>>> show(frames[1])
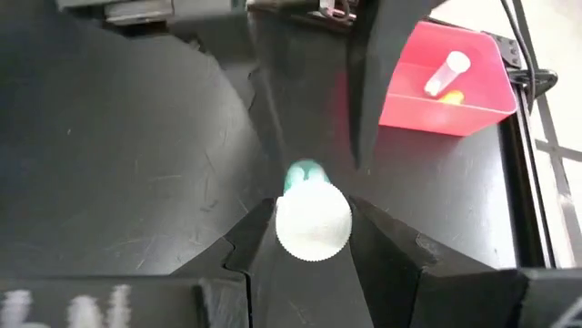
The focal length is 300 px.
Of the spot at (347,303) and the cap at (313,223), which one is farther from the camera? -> the spot at (347,303)
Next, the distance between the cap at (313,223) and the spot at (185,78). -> 31.2 cm
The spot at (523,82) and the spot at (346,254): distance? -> 36.9 cm
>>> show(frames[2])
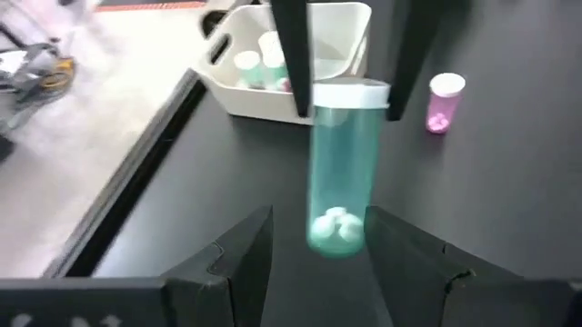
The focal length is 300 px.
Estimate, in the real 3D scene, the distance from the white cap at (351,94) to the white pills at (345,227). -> 4.9 cm
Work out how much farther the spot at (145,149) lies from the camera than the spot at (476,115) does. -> 7.3 cm
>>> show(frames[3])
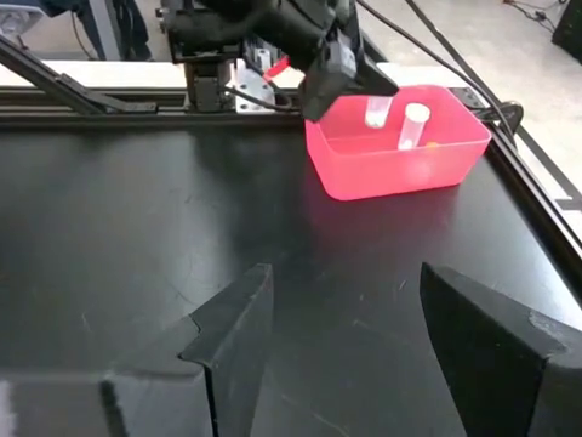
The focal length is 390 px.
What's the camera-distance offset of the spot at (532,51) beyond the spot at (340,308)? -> 246.6 cm
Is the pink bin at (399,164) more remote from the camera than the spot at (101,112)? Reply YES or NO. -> NO
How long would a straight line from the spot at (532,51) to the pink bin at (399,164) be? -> 316.5 cm
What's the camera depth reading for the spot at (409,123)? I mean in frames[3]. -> 44.8 cm
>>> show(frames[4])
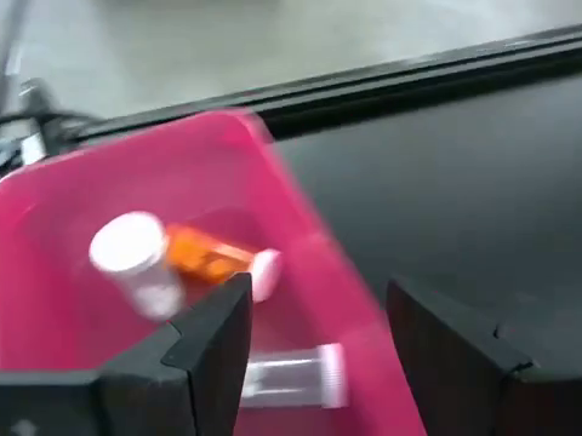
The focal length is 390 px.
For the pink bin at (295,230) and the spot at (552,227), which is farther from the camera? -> the spot at (552,227)
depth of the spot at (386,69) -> 30.8 cm
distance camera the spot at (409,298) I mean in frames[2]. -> 7.4 cm
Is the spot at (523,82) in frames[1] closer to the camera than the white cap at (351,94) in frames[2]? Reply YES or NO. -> NO
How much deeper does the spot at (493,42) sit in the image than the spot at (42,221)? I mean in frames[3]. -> 247.8 cm
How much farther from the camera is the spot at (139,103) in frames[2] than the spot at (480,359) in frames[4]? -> 178.5 cm
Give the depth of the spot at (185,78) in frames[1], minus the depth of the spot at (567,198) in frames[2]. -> 10.4 cm
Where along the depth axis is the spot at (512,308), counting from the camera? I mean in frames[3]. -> 7.4 cm
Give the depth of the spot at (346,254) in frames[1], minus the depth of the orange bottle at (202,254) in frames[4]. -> 9.3 cm
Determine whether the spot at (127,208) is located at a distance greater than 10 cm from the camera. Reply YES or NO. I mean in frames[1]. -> YES
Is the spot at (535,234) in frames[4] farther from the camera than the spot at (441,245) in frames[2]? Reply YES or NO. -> YES
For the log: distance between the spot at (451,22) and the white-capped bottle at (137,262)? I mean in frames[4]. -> 212.5 cm
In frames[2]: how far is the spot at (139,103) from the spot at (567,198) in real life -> 204.8 cm
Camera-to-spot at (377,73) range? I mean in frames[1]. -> 12.2 cm
